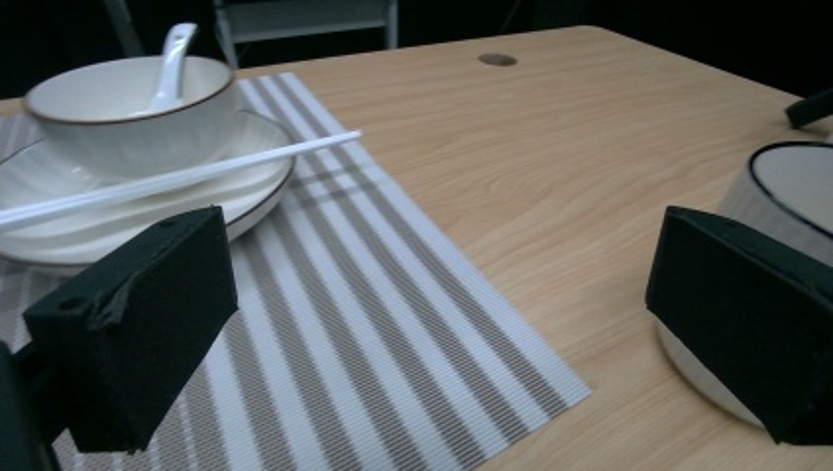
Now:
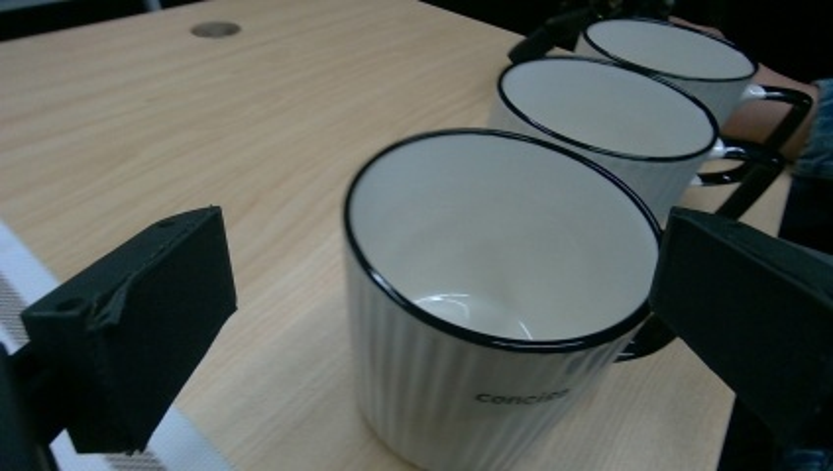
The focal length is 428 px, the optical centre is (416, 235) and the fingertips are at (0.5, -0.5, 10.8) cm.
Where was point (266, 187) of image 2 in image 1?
[558, 181]
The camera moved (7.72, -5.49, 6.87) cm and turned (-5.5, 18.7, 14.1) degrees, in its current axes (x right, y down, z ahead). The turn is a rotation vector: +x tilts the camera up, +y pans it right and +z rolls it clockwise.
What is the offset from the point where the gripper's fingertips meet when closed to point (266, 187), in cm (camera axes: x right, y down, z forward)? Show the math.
Same point in image 1: (558, 181)
Lens distortion: small
With the camera's turn undone = (558, 181) rotated by (5.5, -18.7, -14.1) degrees = (394, 127)
Parallax in x = 394 - 266 = 128 px
Pixels from centre = 394 - 416 = -22 px
Depth = (focal length * move right - pixels from centre * move ahead) / parallax = (428 * 7.72 - (-22) * 6.87) / 128 = (3304.16 - (-151.14)) / 128 = 3455.3 / 128 = 27.0 cm
Right of the camera = (x - centre x) * depth / focal length = (266 - 416) * 27.0 / 428 = -9.5 cm
Down from the camera = (y - centre y) * depth / focal length = (187 - 235) * 27.0 / 428 = -3.0 cm
From the fingertips = (right, down, depth) - fingertips = (-9.5, -3.0, 27.0) - (0.5, -0.5, 10.8) = (-10.0, -2.5, 16.2) cm
Between the fingers? no
